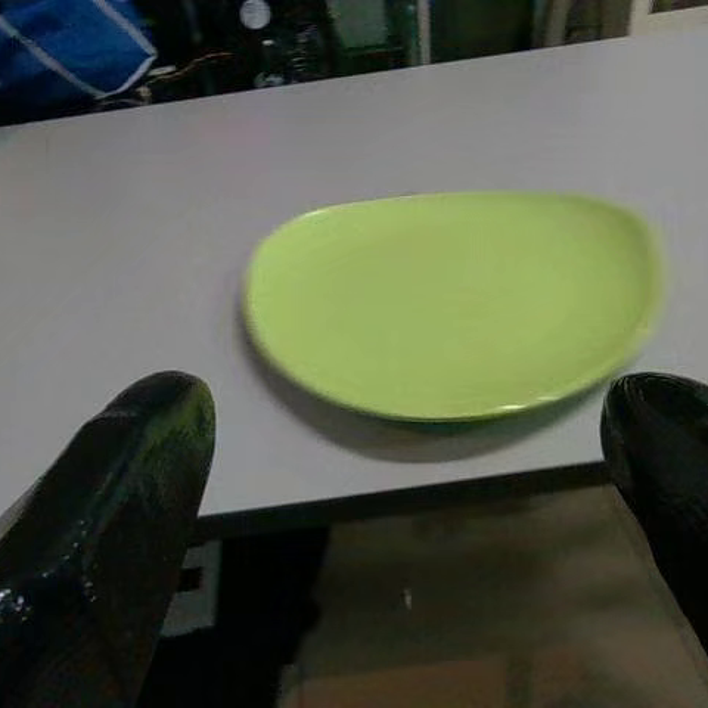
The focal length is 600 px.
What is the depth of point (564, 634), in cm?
84.3
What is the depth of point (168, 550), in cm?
7.7
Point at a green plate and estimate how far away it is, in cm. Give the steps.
Position in the image: (452, 301)
Opposite edges: (242, 307), (660, 307)
Apparent size = 660 - 242 = 418 px
Actual size ~ 19.3 cm
Distance = focal length * actual size / apparent size = 600 * 19.3 / 418 = 27.7 cm
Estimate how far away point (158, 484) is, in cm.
7.4
